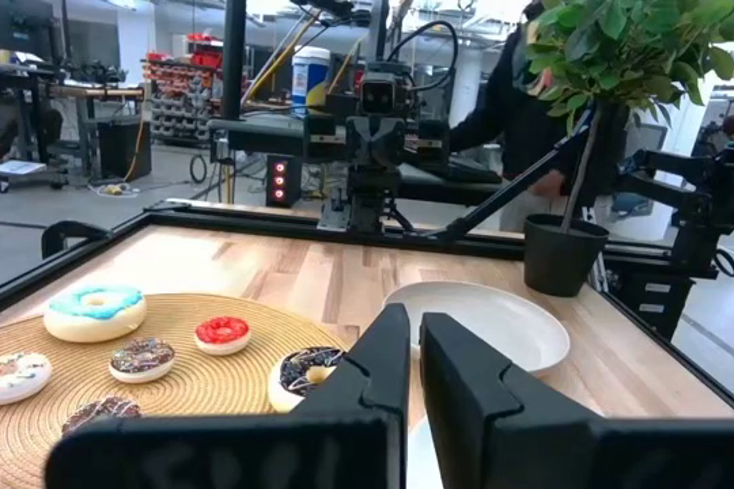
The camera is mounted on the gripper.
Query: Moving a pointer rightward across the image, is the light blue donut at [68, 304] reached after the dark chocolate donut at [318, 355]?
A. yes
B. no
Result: B.
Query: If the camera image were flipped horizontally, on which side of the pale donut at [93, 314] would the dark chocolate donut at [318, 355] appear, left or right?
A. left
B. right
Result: A.
